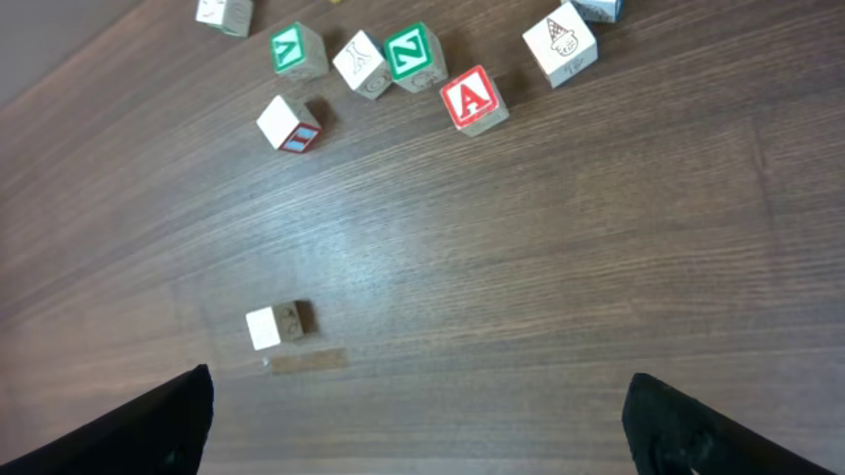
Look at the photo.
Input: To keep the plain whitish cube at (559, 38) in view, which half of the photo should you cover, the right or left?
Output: left
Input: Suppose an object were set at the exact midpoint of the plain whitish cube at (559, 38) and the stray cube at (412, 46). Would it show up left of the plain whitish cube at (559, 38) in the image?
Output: yes
